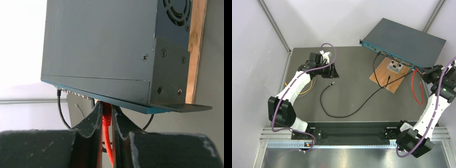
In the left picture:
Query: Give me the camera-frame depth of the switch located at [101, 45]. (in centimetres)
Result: 14cm
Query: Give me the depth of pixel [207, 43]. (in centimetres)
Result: 35cm
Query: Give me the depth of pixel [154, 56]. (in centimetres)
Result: 9cm
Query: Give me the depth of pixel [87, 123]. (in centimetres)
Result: 9cm
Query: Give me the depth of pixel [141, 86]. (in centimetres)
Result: 9cm
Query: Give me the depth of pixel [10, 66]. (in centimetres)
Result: 71cm
